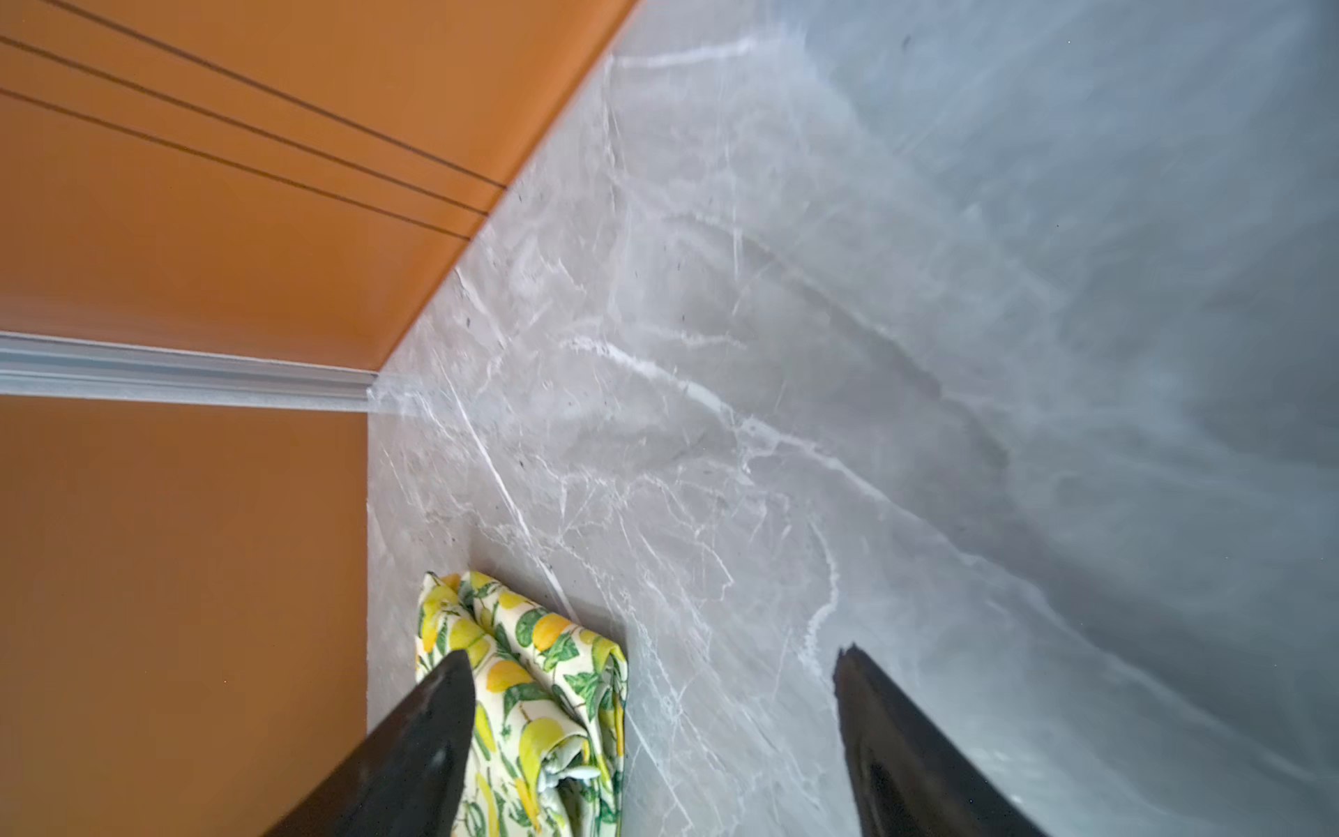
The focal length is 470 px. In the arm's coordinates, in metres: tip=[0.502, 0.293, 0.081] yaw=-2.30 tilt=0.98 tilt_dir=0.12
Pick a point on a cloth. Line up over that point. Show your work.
Cloth: at (551, 672)
Where the gripper would land: (827, 611)
Error right in the picture: about -0.126 m
Error up in the picture: about -0.048 m
Picture right, in the arm's axes = (cos(yaw), sin(yaw)) = (cos(-2.30), sin(-2.30)) = (-0.666, -0.746)
Picture up, in the arm's axes = (-sin(yaw), cos(yaw)) = (0.746, -0.666)
Move = error right * picture right + error up * picture up = -0.126 * (-0.666, -0.746) + (-0.048) * (0.746, -0.666) = (0.048, 0.126) m
Goal = tip + move = (0.502, 0.293) + (0.048, 0.126) = (0.550, 0.419) m
Distance to move = sqrt(0.048^2 + 0.126^2) = 0.135 m
Lined up before moving (within 0.02 m)? 0.135 >= 0.02, so no
